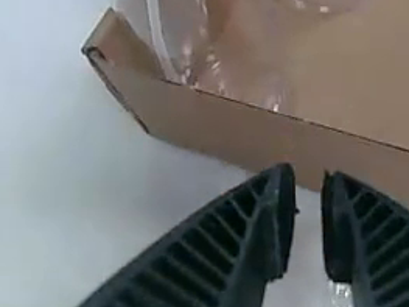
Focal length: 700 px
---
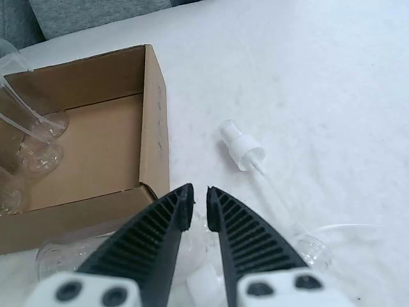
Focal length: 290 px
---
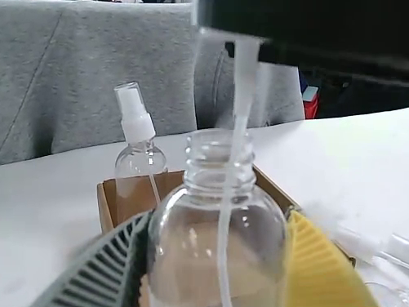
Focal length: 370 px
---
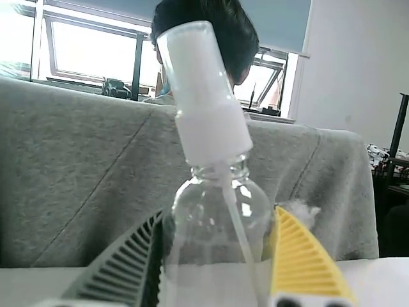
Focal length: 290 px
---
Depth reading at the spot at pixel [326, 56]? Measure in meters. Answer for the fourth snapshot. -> 2.950m
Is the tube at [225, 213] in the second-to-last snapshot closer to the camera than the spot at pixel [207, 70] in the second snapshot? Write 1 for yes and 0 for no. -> 1
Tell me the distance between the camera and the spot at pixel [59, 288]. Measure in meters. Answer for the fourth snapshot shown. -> 0.283m
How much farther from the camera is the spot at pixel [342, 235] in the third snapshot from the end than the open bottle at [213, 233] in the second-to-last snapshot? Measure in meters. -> 0.094m
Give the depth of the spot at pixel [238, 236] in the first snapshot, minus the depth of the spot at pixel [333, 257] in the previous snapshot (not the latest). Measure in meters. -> 0.021m
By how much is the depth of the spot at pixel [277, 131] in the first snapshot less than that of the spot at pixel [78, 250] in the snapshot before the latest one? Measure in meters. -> 0.116m
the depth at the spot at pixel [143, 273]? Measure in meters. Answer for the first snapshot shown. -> 0.107m
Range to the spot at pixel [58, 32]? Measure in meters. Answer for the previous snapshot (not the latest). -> 0.428m
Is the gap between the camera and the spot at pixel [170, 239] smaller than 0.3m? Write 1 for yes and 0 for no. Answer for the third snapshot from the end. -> 1
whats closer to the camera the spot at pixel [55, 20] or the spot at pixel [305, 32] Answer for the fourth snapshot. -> the spot at pixel [55, 20]
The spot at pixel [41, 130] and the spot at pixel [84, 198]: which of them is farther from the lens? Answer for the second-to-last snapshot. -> the spot at pixel [41, 130]
